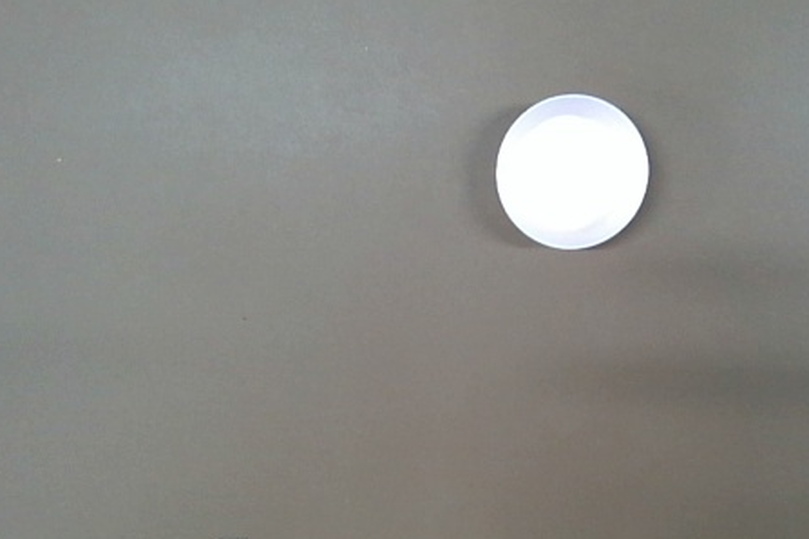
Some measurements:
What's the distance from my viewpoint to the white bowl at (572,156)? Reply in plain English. From the lens, the white bowl at (572,156) is about 0.581 meters away.
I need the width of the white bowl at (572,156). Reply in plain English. The breadth of the white bowl at (572,156) is about 0.121 meters.
